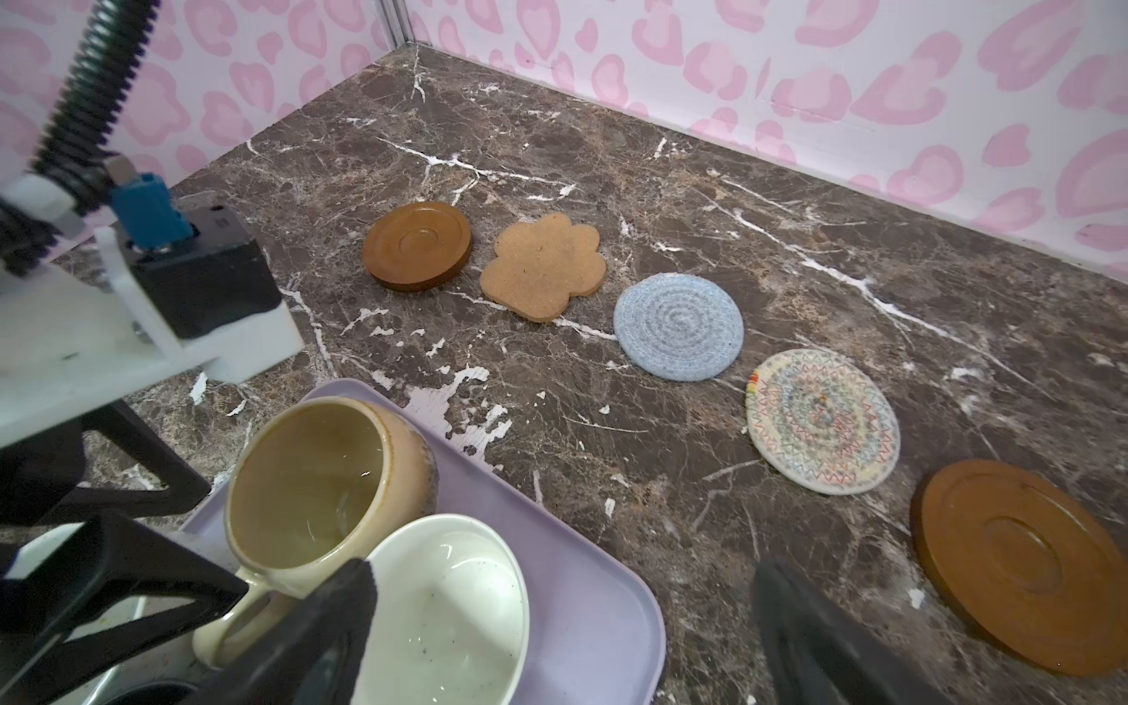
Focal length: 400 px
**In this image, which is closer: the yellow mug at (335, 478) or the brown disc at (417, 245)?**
yellow mug

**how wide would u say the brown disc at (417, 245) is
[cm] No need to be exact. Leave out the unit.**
11

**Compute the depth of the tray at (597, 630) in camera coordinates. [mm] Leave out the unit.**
238

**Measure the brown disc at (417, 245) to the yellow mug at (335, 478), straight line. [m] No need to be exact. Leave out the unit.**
0.23

